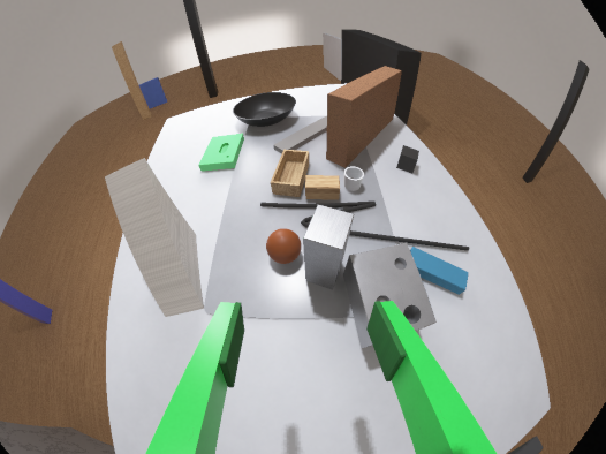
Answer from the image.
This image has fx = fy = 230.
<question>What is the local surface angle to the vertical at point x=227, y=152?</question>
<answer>83 degrees.</answer>
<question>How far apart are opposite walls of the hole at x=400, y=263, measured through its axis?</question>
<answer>1.4 centimetres.</answer>
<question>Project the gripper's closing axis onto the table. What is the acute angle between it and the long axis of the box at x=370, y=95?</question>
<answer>50 degrees.</answer>
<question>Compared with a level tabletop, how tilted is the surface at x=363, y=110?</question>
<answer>90 degrees.</answer>
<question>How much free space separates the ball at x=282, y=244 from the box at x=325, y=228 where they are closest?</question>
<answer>1.6 centimetres.</answer>
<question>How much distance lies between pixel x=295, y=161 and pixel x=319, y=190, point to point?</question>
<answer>9.7 centimetres.</answer>
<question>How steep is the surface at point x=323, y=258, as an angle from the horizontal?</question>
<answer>90 degrees.</answer>
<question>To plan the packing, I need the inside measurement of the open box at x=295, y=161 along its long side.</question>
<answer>7.6 centimetres.</answer>
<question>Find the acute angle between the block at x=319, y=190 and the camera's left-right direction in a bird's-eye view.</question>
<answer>4 degrees.</answer>
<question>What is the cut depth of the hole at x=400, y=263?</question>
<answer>0.8 centimetres.</answer>
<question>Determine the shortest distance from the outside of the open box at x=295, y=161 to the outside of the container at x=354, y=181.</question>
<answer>6.2 centimetres.</answer>
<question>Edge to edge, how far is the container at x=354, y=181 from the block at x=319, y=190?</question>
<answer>0.9 centimetres.</answer>
